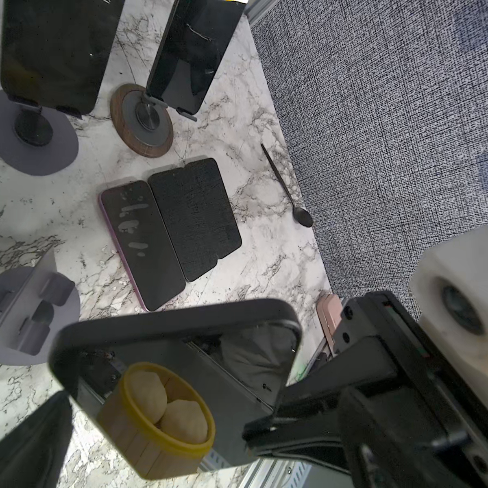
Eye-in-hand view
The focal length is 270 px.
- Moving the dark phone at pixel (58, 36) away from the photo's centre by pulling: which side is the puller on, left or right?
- left
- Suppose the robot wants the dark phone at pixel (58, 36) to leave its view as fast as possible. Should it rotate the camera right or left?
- right
